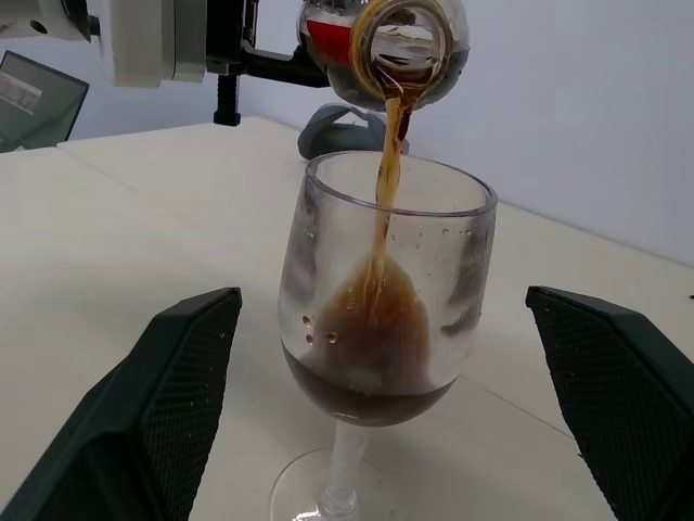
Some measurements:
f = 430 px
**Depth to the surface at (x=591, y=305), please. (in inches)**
About 3.1 in.

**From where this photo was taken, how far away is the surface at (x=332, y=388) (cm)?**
About 13.8 cm.

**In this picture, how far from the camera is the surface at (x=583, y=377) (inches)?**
About 3.2 in.

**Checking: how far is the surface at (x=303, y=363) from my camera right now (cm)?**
About 14.3 cm.

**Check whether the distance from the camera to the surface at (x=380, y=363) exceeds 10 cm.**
Yes.

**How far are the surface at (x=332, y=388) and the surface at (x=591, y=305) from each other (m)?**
About 0.083 m.

